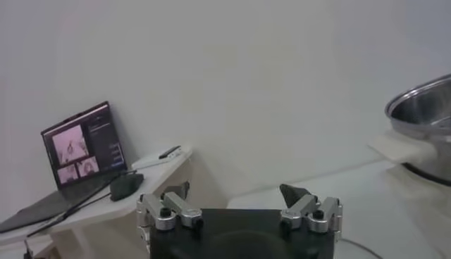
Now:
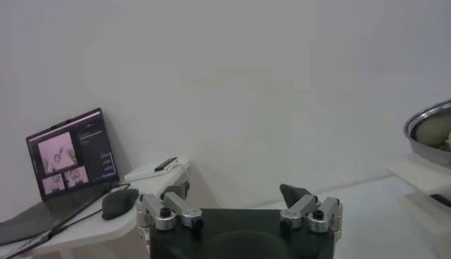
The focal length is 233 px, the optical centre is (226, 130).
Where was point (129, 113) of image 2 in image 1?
[134, 105]
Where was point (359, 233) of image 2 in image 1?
[350, 211]
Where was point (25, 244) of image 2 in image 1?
[42, 224]
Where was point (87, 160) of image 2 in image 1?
[97, 151]
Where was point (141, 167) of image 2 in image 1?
[146, 157]
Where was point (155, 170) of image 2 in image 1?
[159, 158]
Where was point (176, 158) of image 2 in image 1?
[179, 147]
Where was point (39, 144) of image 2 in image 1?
[54, 137]
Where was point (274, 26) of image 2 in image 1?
[268, 16]
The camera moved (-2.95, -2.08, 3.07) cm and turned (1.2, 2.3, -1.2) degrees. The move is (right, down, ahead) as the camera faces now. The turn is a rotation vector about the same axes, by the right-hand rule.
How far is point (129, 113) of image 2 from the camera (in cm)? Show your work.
In image 1: (134, 105)
Lens distortion: small
Without the rotation = (134, 105) rotated by (-1.2, -2.3, 1.2) degrees = (124, 108)
Disparity in x = 124 - 129 = -5 px, too small to triangulate
Depth by eye ~ 75.7 cm
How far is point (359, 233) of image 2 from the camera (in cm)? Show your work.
In image 1: (350, 211)
Lens distortion: small
Without the rotation = (350, 211) rotated by (-1.2, -2.3, 1.2) degrees = (337, 217)
Disparity in x = 337 - 359 = -22 px
Pixels from centre = 337 - 226 = 111 px
Depth = (focal length * move right - pixels from centre * move ahead) / disparity = (233 * (-2.95) - 111 * 3.07) / (-22) = (-687.35 - 340.77) / (-22) = -1028.12 / (-22) = 46.7 cm
